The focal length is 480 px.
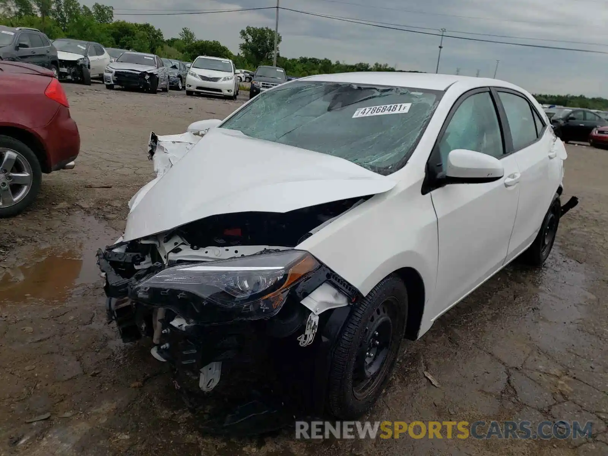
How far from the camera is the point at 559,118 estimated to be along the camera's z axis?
776 inches

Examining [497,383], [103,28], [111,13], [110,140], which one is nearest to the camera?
[497,383]

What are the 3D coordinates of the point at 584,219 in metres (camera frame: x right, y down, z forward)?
(3.88, -0.11, 6.65)

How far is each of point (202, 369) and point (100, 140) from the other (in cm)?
747

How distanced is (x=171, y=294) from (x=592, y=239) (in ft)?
18.5

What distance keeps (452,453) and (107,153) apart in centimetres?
684

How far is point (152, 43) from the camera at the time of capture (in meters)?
60.7

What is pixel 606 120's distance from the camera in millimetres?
20328

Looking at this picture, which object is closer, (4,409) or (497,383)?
(4,409)

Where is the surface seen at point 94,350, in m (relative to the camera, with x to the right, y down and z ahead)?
(-1.20, 0.70, 2.76)

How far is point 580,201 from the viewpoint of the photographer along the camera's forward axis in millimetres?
7727

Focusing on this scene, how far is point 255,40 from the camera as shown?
2557 inches

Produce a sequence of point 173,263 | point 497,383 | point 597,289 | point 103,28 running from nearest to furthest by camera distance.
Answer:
point 173,263
point 497,383
point 597,289
point 103,28

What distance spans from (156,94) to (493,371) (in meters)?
18.0

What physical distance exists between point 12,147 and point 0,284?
4.97 ft

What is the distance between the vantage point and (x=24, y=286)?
3424 mm

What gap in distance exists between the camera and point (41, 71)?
4812 millimetres

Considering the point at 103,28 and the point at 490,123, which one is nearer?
the point at 490,123

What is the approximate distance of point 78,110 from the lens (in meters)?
11.2

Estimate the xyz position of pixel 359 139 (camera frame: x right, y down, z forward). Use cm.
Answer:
(32, -51, 276)

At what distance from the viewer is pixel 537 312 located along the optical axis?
3799mm

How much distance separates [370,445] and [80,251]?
3.00 m

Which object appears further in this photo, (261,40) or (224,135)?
(261,40)
